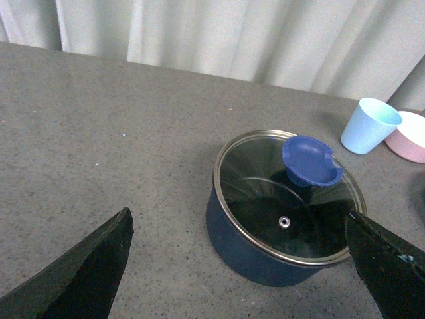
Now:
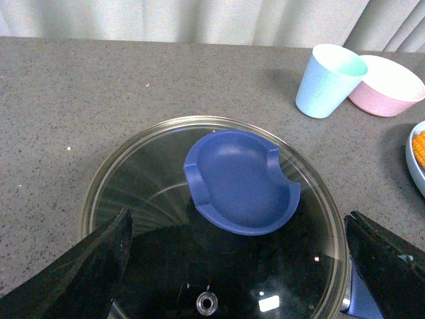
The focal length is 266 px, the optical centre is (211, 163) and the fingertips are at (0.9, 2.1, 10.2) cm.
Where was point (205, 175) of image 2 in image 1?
[291, 155]
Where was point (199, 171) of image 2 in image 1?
[288, 152]
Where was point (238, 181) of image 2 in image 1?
[308, 161]
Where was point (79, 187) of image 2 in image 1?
[184, 166]
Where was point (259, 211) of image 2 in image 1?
[319, 176]
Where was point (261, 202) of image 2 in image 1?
[320, 173]
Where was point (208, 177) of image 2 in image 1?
[292, 156]
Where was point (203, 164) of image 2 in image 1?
[290, 150]
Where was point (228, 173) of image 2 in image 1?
[302, 157]
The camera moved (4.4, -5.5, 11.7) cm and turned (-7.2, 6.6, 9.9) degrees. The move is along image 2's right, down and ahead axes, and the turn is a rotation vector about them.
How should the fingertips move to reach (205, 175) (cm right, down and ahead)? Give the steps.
Same point in image 1: (291, 155)
Lens distortion: small
With the camera's turn undone = (291, 155) rotated by (7.2, -6.6, -9.9) degrees = (254, 111)
Shift in y = 111 - 175 = -64 px
Pixels from centre = 111 - 163 = -52 px
Depth = (focal length * move down - pixels from centre * move ahead) / shift = (266 * (-5.5) - (-52) * 11.7) / (-64) = (-1463 - (-608.4)) / (-64) = -854.6 / (-64) = 13.4 cm
Right of the camera = (x - centre x) * depth / focal length = (205 - 211) * 13.4 / 266 = -0.3 cm
Down from the camera = (y - centre y) * depth / focal length = (175 - 163) * 13.4 / 266 = 0.6 cm
Offset = (right, down, depth) - fingertips = (-0.3, 0.6, 13.4) - (0.9, 2.1, 10.2) = (-1.2, -1.5, 3.2) cm
If I closed now, would that point be between the fingertips? no
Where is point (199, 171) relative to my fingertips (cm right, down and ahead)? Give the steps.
Same point in image 1: (288, 152)
Lens distortion: small
With the camera's turn undone = (288, 152) rotated by (7.2, -6.6, -9.9) degrees = (251, 109)
Shift in y = 109 - 171 = -62 px
Pixels from centre = 109 - 163 = -54 px
Depth = (focal length * move down - pixels from centre * move ahead) / shift = (266 * (-5.5) - (-54) * 11.7) / (-62) = (-1463 - (-631.8)) / (-62) = -831.2 / (-62) = 13.4 cm
Right of the camera = (x - centre x) * depth / focal length = (199 - 211) * 13.4 / 266 = -0.6 cm
Down from the camera = (y - centre y) * depth / focal length = (171 - 163) * 13.4 / 266 = 0.4 cm
Offset = (right, down, depth) - fingertips = (-0.6, 0.4, 13.4) - (0.9, 2.1, 10.2) = (-1.5, -1.7, 3.2) cm
If I closed now, would that point be between the fingertips? no
